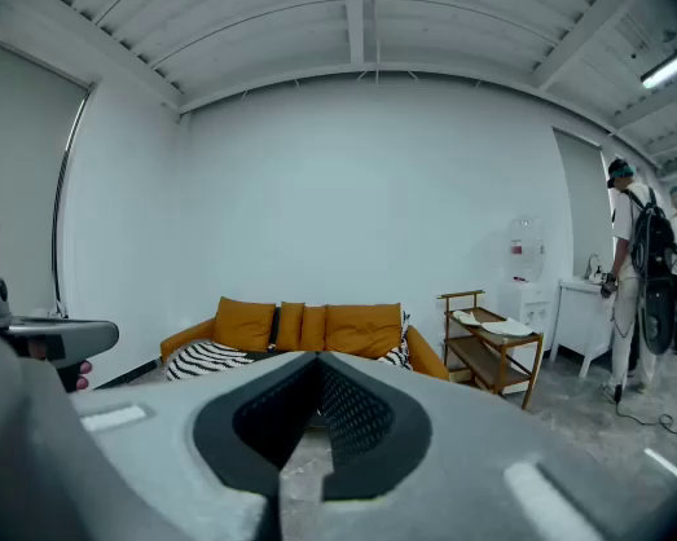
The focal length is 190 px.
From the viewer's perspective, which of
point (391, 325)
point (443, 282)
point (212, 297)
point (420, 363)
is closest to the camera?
point (420, 363)

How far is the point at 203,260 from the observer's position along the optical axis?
5.128 ft

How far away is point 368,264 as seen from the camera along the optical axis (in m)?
1.44

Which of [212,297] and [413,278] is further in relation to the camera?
[212,297]

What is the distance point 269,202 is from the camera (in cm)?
147.4

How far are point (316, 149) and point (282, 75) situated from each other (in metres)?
0.83

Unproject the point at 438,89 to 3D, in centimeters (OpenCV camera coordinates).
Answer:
(93.9, -159.7, 126.9)

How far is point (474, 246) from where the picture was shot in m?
1.36

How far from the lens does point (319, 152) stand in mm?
1413

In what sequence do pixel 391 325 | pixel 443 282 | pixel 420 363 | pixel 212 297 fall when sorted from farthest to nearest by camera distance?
1. pixel 212 297
2. pixel 443 282
3. pixel 391 325
4. pixel 420 363

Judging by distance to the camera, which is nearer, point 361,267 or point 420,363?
point 420,363

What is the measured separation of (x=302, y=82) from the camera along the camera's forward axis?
136.8cm

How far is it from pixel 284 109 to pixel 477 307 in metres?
2.30

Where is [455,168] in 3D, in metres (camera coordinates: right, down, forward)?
(0.936, -0.784, 1.328)

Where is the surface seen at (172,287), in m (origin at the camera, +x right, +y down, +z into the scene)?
(-1.674, 0.206, 1.612)

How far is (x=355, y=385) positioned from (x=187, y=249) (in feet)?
6.92

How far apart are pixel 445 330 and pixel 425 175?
1180mm

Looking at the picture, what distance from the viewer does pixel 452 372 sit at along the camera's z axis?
1.36 meters

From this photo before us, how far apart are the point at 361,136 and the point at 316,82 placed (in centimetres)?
77.1

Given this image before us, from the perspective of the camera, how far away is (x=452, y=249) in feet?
4.54

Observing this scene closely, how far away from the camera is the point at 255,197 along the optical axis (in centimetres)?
148.2

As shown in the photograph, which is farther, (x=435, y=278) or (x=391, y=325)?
(x=435, y=278)

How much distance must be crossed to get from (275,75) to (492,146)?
2.01 m
